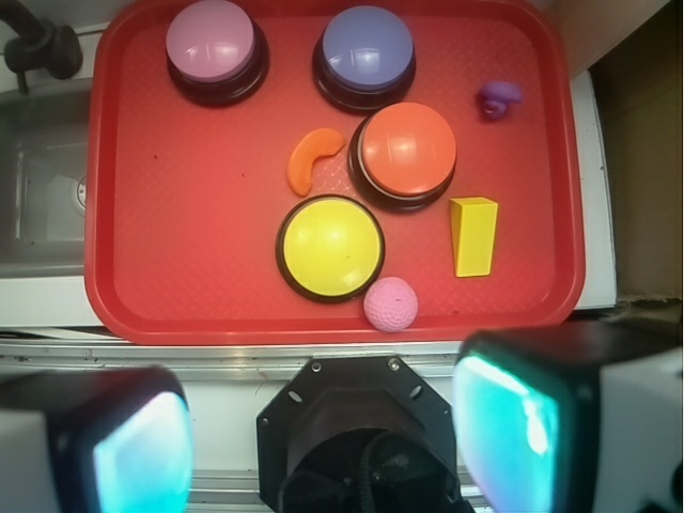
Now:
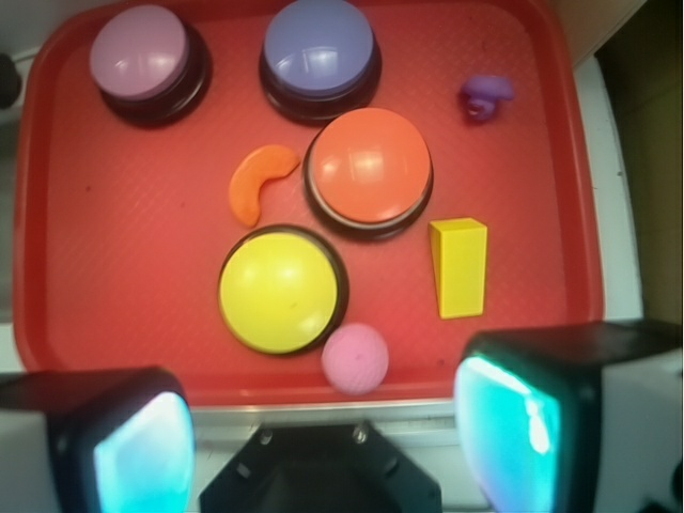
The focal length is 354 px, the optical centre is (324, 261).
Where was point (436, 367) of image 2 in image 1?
[451, 315]
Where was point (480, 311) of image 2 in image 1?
[487, 273]
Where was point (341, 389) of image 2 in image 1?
[380, 327]
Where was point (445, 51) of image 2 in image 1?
[466, 58]
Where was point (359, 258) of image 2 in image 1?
[392, 225]
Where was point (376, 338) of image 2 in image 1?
[409, 288]
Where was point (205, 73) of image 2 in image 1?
[265, 63]
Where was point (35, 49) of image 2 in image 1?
[100, 26]
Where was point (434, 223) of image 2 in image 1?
[454, 200]
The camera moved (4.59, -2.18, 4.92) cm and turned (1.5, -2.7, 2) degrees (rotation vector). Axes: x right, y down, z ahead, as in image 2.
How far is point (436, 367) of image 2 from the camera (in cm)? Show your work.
Same point in image 1: (451, 315)
Lens distortion: small
Without the rotation = (451, 315) rotated by (-1.5, 2.7, -2) degrees = (473, 321)
Shift in y = 321 − 367 = -46 px
Pixels from centre = 321 − 261 = 60 px
Depth = (focal length × move down − pixels from centre × move ahead) ÷ shift = (354 × (-2.18) − 60 × 4.92) ÷ (-46) = (-771.72 − 295.2) ÷ (-46) = -1066.92 ÷ (-46) = 23.2 cm
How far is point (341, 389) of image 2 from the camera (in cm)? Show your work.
Same point in image 1: (380, 327)
Lens distortion: small
Without the rotation = (380, 327) rotated by (-1.5, 2.7, -2) degrees = (400, 335)
Shift in x = 400 − 341 = 59 px
Pixels from centre = 400 − 324 = 76 px
Depth = (focal length × move right − pixels from centre × move ahead) ÷ shift = (354 × 4.59 − 76 × 4.92) ÷ 59 = (1624.86 − 373.92) ÷ 59 = 1250.94 ÷ 59 = 21.2 cm
